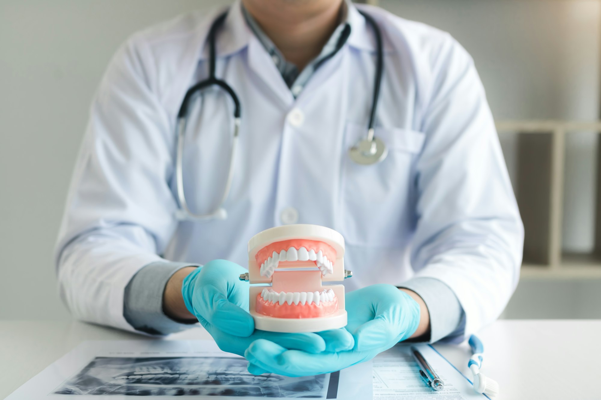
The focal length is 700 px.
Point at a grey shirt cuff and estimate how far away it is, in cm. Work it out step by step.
Pixel: (151, 299)
Edges: (149, 333), (154, 262)
Apparent size = sqrt((154 - 149)**2 + (333 - 262)**2) = 71 px
Real size ~ 7.2 cm
Distance from the camera = focal length * real size / apparent size = 700 * 7.2 / 71 = 71.0 cm
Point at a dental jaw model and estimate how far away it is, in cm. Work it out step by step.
Pixel: (296, 279)
Edges: (292, 225), (300, 331)
Apparent size = sqrt((300 - 292)**2 + (331 - 225)**2) = 106 px
Real size ~ 8.4 cm
Distance from the camera = focal length * real size / apparent size = 700 * 8.4 / 106 = 55.5 cm
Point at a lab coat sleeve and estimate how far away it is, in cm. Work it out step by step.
Pixel: (464, 195)
Edges: (449, 37), (480, 327)
Apparent size = sqrt((480 - 449)**2 + (327 - 37)**2) = 292 px
Real size ~ 36.8 cm
Distance from the camera = focal length * real size / apparent size = 700 * 36.8 / 292 = 88.2 cm
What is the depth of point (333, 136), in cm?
89.9
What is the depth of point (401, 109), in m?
0.917
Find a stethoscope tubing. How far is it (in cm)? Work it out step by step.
Pixel: (211, 80)
Edges: (177, 149), (379, 89)
Apparent size = sqrt((379 - 177)**2 + (149 - 89)**2) = 211 px
Real size ~ 26.7 cm
Distance from the camera = focal length * real size / apparent size = 700 * 26.7 / 211 = 88.6 cm
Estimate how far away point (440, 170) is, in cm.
88.7
